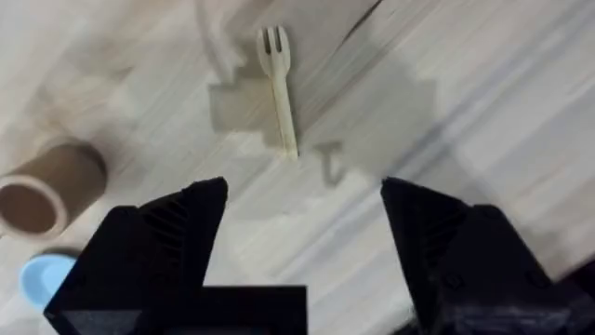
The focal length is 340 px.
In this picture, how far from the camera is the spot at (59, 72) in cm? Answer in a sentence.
The spot at (59, 72) appears at a camera distance of 27.2 centimeters.
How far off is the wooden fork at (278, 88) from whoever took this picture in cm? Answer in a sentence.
The camera is separated from the wooden fork at (278, 88) by 27.8 centimeters.
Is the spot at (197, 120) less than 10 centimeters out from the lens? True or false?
False
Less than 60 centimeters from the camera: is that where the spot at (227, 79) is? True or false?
True
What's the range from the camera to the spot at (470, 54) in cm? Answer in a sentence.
Looking through the camera, the spot at (470, 54) is about 27.8 centimeters away.
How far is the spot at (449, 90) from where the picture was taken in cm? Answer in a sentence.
The camera sees the spot at (449, 90) at a depth of 28.9 centimeters.
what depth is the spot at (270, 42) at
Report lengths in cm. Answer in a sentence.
The distance between the camera and the spot at (270, 42) comes out to 26.6 centimeters.
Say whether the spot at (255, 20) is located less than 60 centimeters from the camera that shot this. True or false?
True
